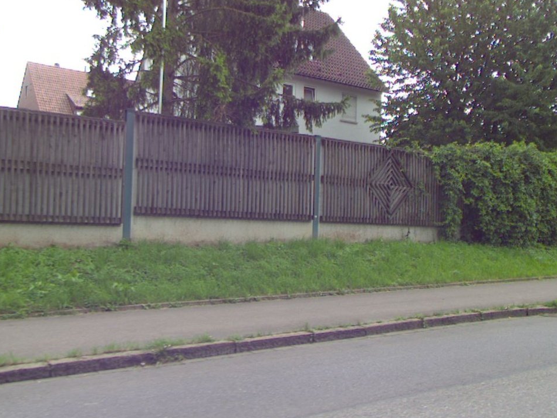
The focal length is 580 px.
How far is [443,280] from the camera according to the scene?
44.2 ft

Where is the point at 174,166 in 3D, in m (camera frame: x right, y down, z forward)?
(-2.25, -0.88, 12.20)

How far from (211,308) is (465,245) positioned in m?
9.74

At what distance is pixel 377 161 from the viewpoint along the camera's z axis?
1587cm

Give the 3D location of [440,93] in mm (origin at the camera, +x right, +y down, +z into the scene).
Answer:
(6328, -4384, 23749)

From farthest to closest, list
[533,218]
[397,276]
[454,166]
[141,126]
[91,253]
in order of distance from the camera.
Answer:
[533,218]
[454,166]
[397,276]
[141,126]
[91,253]

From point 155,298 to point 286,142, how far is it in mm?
5979

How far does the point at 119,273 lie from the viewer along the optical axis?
969cm

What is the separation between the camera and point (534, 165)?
18560 mm

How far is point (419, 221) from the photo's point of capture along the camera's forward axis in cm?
1707

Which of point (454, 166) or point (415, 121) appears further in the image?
point (415, 121)

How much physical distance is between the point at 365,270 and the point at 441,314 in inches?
124

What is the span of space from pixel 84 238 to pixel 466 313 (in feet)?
23.4

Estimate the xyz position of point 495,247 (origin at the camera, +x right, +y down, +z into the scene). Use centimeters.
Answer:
(613, 105, 1729)

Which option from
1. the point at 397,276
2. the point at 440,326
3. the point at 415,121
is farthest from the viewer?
the point at 415,121

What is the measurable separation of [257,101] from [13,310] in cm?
678

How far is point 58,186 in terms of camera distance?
10728 mm

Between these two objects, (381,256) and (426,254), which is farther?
(426,254)

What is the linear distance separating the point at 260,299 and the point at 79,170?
4.30m

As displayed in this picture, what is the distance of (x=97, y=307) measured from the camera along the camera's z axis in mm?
8594

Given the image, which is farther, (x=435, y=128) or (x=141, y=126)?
(x=435, y=128)

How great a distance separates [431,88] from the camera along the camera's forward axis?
2507 centimetres

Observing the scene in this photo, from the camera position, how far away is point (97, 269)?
31.1 ft
